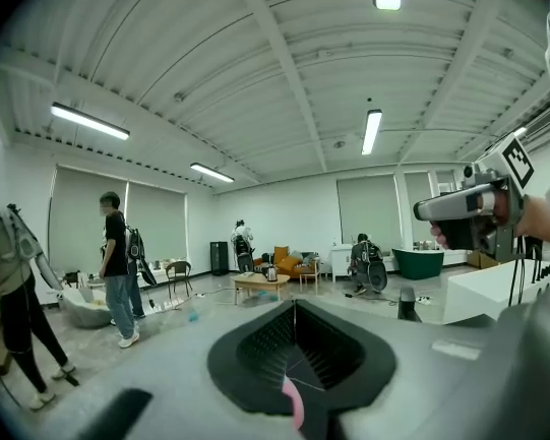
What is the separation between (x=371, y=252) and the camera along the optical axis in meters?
2.23

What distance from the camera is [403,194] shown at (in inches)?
126.25

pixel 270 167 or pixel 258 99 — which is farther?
pixel 270 167

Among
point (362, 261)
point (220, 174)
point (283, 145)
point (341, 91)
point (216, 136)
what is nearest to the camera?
point (341, 91)

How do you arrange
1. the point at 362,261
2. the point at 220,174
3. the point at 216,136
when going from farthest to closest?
the point at 220,174 → the point at 216,136 → the point at 362,261

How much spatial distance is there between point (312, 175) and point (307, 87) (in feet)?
8.93

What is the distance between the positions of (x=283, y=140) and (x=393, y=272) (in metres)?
4.06

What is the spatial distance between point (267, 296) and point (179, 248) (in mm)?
3158

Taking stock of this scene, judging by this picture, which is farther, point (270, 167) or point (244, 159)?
point (270, 167)

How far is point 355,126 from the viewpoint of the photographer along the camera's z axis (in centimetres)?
230.2

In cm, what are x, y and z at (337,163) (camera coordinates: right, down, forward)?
(161.3, -152.7, 374.8)

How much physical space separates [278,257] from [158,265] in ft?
10.88

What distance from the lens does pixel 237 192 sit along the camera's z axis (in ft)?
16.70

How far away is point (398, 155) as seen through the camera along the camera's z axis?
9.999 feet

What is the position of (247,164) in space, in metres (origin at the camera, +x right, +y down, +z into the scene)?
(-0.704, -1.419, 3.794)

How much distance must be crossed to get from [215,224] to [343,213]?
13.822ft

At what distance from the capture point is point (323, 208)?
13.212 feet

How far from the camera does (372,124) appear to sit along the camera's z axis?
5.674ft

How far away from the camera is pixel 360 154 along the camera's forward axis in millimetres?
3320

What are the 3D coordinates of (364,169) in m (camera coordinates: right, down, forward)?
(2.407, -1.421, 3.691)

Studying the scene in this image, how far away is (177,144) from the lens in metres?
2.67

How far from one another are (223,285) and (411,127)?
5.38 m

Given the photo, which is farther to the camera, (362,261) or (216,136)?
(216,136)
